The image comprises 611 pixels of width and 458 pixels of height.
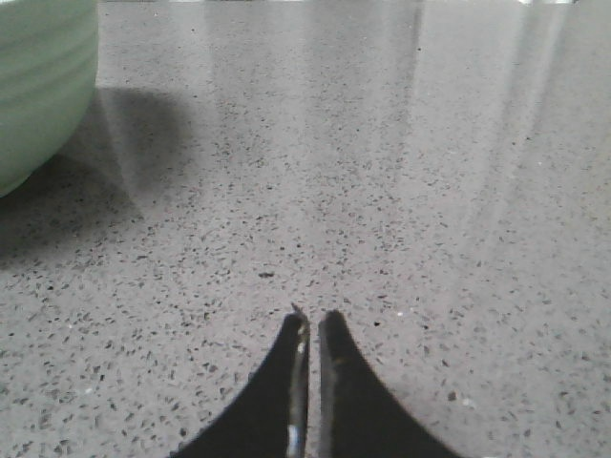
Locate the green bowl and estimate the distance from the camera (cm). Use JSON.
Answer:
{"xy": [43, 86], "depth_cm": 18.8}

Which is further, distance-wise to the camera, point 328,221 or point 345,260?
point 328,221

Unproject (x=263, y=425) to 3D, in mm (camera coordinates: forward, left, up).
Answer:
(70, 7, -30)

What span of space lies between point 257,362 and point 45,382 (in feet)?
0.224

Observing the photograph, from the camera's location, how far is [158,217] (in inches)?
8.80

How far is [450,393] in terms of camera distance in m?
0.150

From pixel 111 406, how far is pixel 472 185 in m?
0.193

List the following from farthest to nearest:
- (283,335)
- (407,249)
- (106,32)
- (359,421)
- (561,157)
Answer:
(106,32), (561,157), (407,249), (283,335), (359,421)

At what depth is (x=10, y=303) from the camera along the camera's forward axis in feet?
0.590

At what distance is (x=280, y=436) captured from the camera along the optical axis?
0.067 m

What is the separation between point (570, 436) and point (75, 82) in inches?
9.07

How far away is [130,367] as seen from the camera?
0.157m

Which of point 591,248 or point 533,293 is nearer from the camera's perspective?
point 533,293

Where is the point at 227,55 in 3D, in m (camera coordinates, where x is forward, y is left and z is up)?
(0.414, 0.072, 0.144)

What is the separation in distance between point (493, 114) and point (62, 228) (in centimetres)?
26.9

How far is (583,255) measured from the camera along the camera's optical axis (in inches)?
8.00

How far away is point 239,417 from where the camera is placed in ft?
0.236

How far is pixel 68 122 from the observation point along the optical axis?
21.9 centimetres
